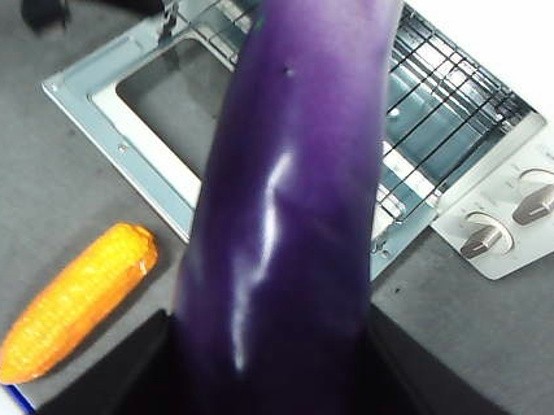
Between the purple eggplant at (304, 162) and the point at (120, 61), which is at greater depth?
the point at (120, 61)
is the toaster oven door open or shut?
open
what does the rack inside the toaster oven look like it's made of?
metal wire
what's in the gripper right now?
a purple eggplant
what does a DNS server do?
translates domain names to IP addresses
